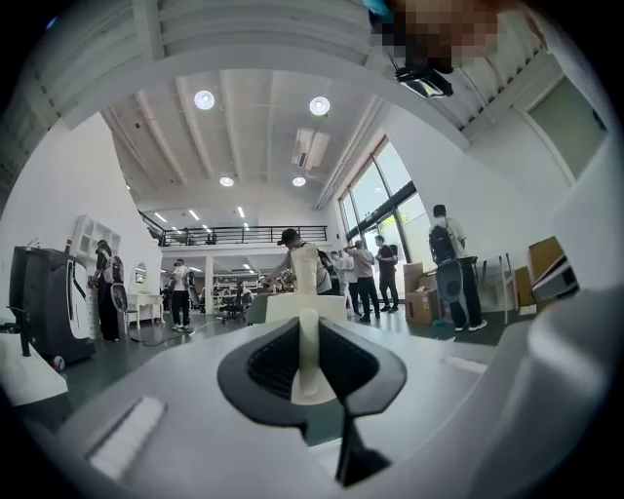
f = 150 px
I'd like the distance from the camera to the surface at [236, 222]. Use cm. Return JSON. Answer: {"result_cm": 751.8}
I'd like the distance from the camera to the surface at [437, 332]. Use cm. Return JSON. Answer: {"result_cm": 135.9}
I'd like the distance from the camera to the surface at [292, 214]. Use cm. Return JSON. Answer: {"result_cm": 717.8}
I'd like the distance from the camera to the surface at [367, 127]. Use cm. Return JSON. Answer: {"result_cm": 353.0}
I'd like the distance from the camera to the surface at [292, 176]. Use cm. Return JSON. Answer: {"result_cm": 664.7}
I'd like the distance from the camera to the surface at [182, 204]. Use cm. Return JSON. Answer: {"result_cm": 576.8}
